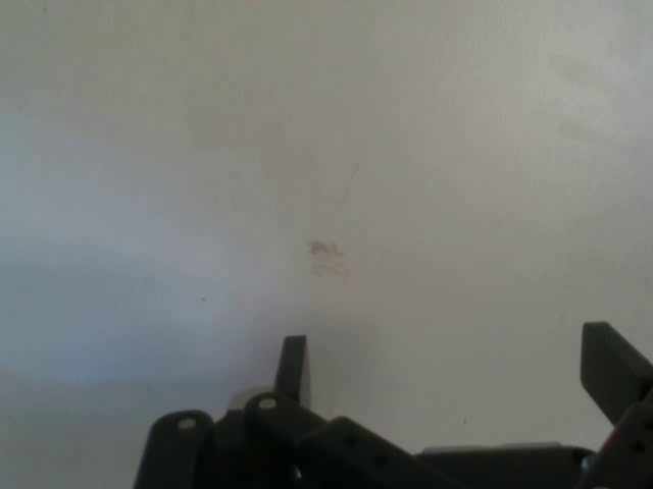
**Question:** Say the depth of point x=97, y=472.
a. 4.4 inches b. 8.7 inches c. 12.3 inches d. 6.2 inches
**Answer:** c. 12.3 inches

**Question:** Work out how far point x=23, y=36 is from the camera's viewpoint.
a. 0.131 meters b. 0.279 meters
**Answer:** b. 0.279 meters

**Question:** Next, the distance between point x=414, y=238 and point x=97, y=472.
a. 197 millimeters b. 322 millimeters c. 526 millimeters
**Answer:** a. 197 millimeters

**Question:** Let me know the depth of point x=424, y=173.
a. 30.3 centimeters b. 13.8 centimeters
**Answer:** a. 30.3 centimeters

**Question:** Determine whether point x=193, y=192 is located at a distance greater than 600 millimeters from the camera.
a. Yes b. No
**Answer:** b. No

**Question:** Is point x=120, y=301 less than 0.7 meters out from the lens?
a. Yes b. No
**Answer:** a. Yes

